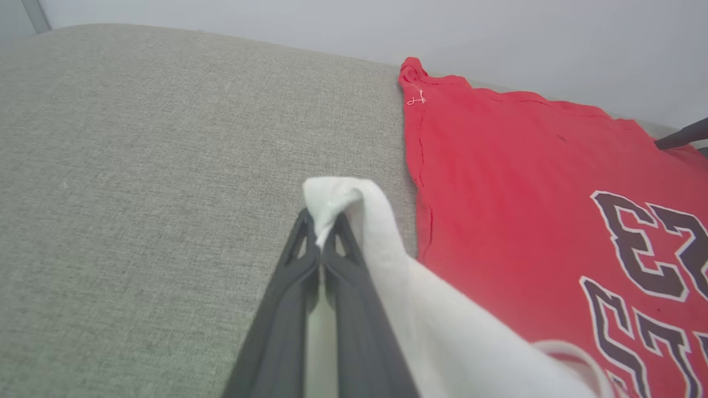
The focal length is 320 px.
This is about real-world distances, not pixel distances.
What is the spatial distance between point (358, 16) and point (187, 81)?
32.0 centimetres

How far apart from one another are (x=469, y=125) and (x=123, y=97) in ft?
0.894

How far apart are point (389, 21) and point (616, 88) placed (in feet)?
1.316

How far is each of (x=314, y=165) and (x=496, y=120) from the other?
0.582ft

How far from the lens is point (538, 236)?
195 mm

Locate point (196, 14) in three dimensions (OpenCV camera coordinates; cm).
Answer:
(-25.0, -29.4, 47.6)

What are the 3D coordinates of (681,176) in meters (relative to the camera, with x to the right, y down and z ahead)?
(0.292, -0.020, 0.281)

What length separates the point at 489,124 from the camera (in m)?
0.274

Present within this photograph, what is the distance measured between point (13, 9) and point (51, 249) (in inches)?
22.75

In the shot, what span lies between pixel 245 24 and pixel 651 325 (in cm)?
57.3

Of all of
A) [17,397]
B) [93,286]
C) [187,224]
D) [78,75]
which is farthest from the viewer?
[78,75]

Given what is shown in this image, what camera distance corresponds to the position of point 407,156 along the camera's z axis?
22.1 centimetres

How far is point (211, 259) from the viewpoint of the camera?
0.491 ft

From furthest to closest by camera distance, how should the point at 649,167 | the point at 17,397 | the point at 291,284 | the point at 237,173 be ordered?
the point at 649,167
the point at 237,173
the point at 17,397
the point at 291,284

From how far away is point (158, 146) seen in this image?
192 mm

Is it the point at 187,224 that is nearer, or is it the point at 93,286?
the point at 93,286

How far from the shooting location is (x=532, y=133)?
278 mm

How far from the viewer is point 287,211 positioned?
175mm

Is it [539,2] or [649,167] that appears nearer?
[649,167]

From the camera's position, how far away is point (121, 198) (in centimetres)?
16.2

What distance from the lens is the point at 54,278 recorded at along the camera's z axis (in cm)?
13.1

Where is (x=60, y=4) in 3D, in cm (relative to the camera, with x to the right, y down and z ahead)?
(-49.1, -32.7, 46.9)

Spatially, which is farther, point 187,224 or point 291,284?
point 187,224
